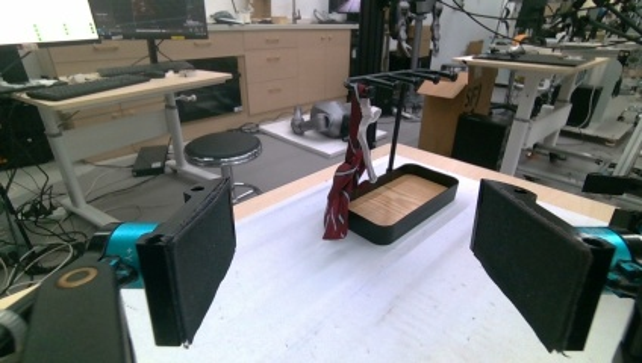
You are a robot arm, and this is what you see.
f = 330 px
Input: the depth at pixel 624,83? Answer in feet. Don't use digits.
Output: Ten feet
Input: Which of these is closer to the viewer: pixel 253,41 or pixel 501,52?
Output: Pixel 501,52
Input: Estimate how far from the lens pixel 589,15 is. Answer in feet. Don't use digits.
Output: Five feet
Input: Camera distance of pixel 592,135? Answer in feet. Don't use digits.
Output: Nine feet
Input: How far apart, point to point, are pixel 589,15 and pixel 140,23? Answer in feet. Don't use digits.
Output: Seven feet
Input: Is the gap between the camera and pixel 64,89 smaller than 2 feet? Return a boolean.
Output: False
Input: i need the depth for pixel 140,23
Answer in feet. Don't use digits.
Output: Five feet
